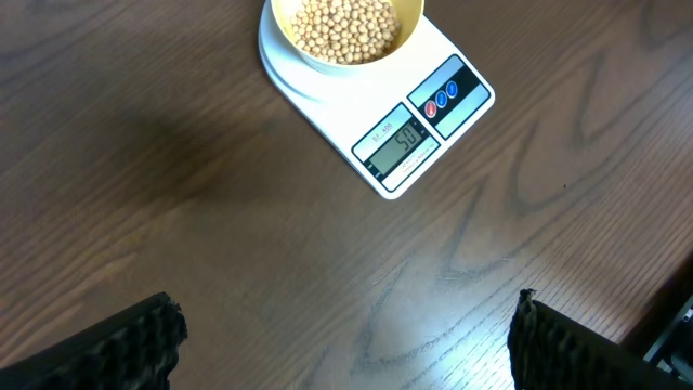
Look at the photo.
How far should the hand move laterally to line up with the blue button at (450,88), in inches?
Right: 3.8 inches
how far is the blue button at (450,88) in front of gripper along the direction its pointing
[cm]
27.7 centimeters
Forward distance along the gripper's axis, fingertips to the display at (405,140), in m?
0.246 meters
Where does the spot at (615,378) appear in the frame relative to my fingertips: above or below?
Below
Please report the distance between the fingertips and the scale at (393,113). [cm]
26.0 centimeters
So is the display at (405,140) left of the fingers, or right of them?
Right
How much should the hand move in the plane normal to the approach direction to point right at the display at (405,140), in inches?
Right: 2.1 inches / down: 1.0 inches
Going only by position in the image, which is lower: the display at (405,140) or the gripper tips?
The gripper tips
